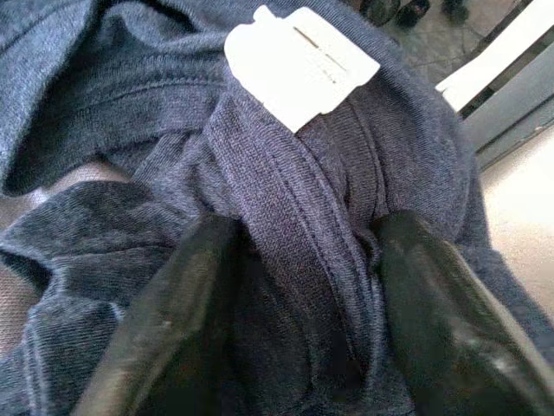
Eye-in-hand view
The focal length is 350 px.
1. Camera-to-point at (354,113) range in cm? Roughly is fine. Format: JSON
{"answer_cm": 9}
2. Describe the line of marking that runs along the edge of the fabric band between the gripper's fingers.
A row of stitching
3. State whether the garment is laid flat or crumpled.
The garment is crumpled.
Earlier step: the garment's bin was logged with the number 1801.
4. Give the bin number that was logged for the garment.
Bin 1801
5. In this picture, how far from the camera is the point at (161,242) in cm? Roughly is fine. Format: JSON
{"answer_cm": 9}
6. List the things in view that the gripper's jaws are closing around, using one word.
Fabric
